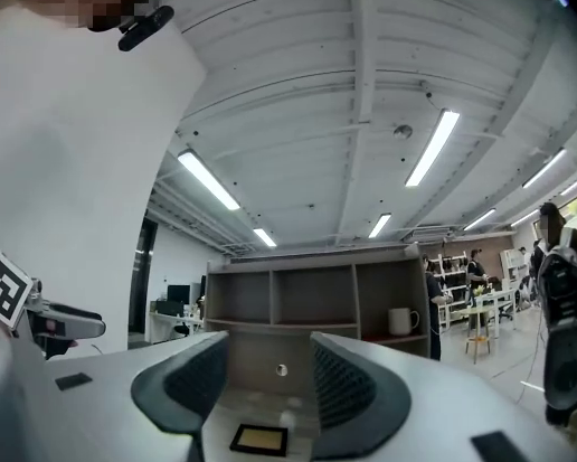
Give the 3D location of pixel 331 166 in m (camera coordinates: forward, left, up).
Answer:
(2.407, -0.632, 0.945)

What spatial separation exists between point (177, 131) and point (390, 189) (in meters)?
3.416

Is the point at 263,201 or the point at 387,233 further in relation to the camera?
the point at 387,233

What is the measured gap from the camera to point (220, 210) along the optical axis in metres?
3.358

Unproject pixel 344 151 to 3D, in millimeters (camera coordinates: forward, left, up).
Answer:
(2151, -759, 1058)

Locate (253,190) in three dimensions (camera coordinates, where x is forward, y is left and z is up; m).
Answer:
(2.868, 0.600, 0.707)

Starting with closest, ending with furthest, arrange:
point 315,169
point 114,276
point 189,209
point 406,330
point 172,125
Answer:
1. point 114,276
2. point 406,330
3. point 172,125
4. point 315,169
5. point 189,209

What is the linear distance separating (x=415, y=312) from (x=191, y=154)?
1977 mm

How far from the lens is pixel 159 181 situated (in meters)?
2.032

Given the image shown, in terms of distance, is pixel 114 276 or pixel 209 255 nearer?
pixel 114 276

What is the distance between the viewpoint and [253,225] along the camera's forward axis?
386.7cm

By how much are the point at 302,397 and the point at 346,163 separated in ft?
8.542

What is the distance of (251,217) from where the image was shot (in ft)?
12.269

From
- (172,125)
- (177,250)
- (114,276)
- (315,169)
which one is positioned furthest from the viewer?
(177,250)

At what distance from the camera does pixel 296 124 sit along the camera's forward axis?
1.775 m

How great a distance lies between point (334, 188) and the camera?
9.550 ft

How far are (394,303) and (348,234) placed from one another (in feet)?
12.777

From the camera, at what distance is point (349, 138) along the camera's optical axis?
76.71 inches

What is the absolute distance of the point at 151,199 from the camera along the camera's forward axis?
268.8cm

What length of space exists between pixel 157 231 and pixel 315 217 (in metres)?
3.588

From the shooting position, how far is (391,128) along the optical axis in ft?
5.229

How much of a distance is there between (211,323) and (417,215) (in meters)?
4.794

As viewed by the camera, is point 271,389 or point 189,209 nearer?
point 271,389
